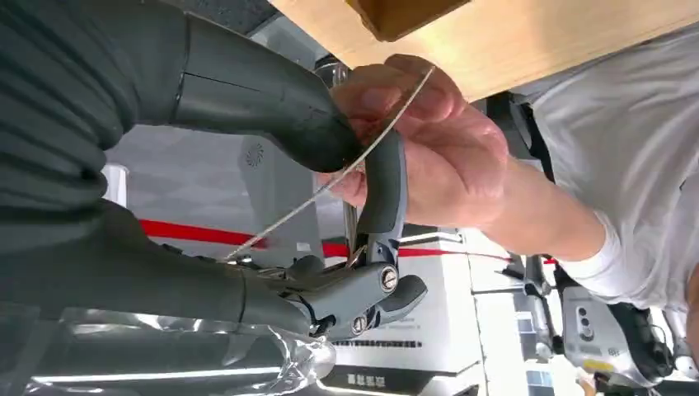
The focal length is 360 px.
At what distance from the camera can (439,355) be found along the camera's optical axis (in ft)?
14.72

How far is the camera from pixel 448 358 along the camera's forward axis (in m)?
4.42

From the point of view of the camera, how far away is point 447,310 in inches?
178.81

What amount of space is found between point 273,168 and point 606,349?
1415 mm

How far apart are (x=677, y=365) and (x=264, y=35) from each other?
1913 millimetres

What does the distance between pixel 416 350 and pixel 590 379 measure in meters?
3.49

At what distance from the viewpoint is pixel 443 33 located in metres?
0.40

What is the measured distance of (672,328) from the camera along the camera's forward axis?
126.3 cm

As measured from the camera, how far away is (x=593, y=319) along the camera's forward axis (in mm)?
1402

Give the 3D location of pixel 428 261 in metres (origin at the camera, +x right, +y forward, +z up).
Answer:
(1.052, 4.821, -0.820)

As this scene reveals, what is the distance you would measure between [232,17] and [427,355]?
445.7 cm

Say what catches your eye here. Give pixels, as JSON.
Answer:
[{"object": "card", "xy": [330, 184]}]

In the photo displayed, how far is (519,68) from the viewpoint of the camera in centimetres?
48.0

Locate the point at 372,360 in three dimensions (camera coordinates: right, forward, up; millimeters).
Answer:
(305, 4974, -2246)

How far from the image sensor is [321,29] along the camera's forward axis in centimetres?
38.2

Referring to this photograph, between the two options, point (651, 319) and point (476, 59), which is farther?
point (651, 319)
